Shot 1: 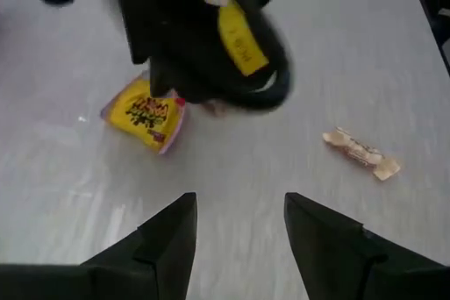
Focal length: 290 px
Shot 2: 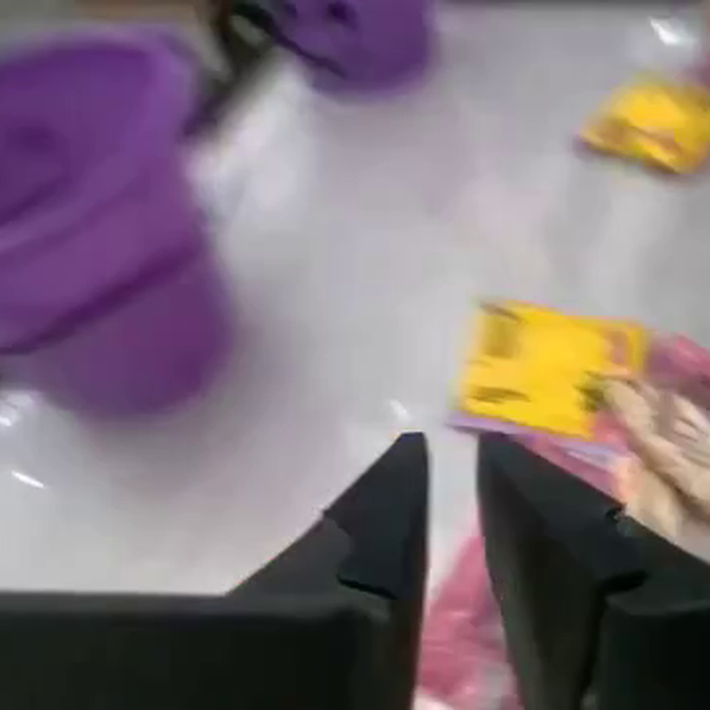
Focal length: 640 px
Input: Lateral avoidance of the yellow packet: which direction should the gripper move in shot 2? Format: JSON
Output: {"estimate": "left"}
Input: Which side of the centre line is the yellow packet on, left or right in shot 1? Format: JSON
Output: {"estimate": "left"}
